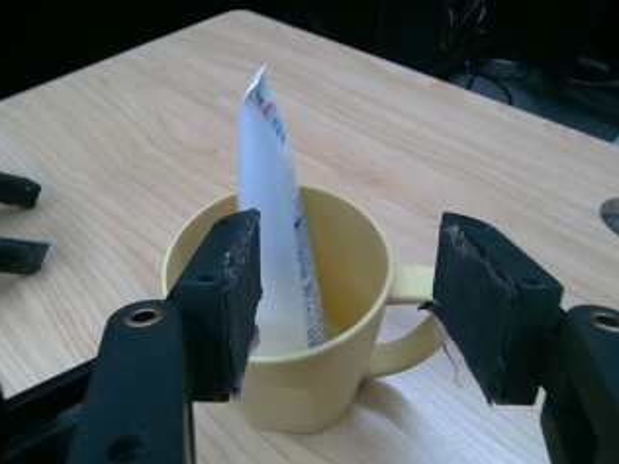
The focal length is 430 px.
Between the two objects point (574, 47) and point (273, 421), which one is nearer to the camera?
point (273, 421)

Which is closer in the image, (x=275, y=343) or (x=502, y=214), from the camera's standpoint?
(x=275, y=343)

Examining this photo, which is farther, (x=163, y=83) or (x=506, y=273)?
(x=163, y=83)

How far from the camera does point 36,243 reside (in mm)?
279

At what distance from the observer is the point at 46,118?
1.387 ft

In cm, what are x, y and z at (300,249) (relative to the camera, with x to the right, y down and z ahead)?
(-0.3, 0.6, 15.7)

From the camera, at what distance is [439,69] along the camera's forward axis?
1.584 metres

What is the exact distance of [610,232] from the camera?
0.296 metres

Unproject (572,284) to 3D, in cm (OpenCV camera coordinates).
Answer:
(16.8, 3.4, 26.7)

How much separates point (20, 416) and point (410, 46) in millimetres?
1562

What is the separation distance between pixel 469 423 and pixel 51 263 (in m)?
0.283

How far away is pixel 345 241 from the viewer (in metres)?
0.193

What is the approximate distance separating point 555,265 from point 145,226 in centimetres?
28.8

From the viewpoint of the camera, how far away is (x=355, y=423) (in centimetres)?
21.6

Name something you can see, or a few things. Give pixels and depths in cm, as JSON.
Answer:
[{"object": "yellow mug", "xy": [292, 386], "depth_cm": 15.4}, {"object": "white toothpaste tube", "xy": [279, 239], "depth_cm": 15.0}]

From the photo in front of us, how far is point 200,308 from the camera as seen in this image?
0.073 meters

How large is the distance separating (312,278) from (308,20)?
4.637 ft

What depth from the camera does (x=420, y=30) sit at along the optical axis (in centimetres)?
138.3
